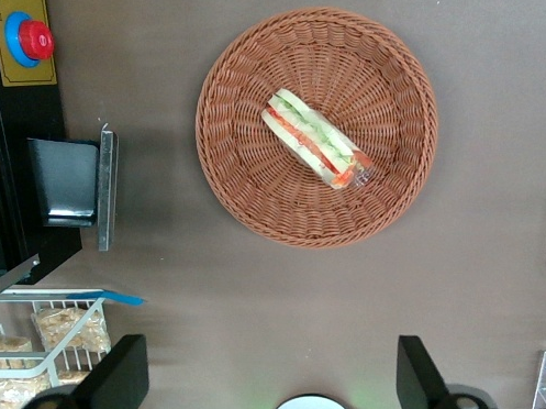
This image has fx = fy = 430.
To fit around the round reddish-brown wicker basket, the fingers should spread twenty-nine centimetres.
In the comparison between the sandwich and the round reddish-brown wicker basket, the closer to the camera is the sandwich.
